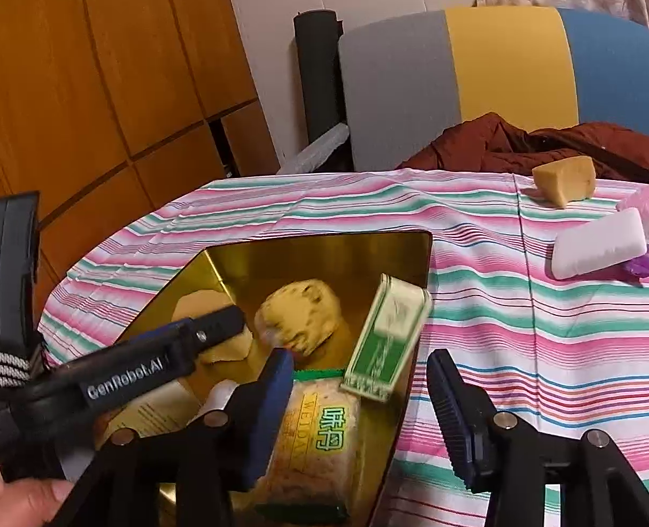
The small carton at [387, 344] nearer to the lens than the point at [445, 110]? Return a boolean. true
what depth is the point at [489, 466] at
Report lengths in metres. 0.060 metres
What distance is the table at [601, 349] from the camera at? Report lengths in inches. 6.8 inches
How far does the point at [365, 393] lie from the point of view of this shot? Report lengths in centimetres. 19.5 centimetres
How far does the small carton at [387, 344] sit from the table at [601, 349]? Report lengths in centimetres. 16.7 centimetres
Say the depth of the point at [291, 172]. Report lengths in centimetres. 77.1 centimetres
